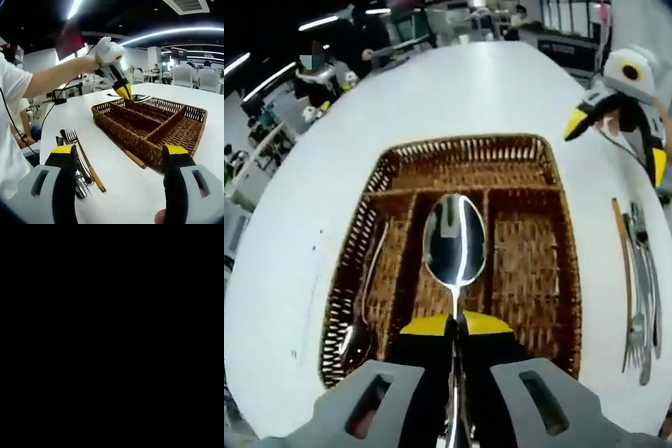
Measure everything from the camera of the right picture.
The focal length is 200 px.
How far back from the lens is the brown wicker tray at <463, 149>? 27.9cm
Estimate depth: the steel spoon at <453, 241>. 13.4cm
In the actual world, the steel spoon at <453, 241> is how far from the white round table at <313, 186>? 43.3cm
